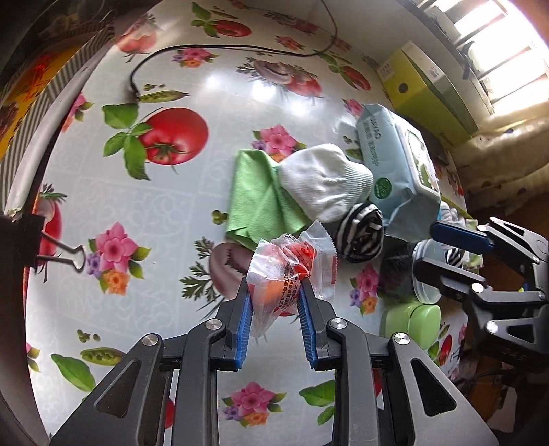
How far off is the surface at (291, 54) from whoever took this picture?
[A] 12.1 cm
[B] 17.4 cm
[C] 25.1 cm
[C]
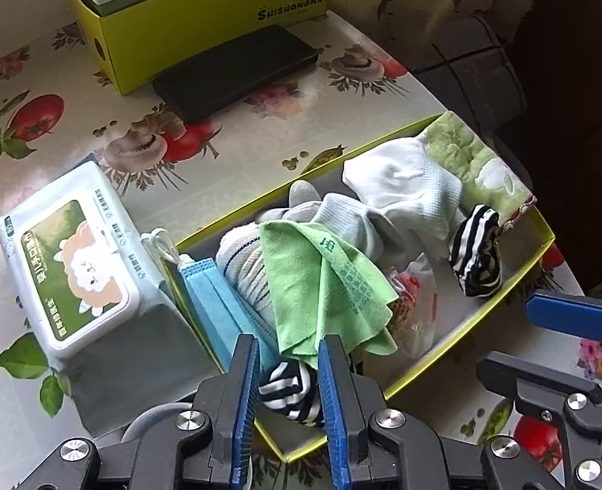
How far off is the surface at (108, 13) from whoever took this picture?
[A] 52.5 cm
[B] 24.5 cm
[B]
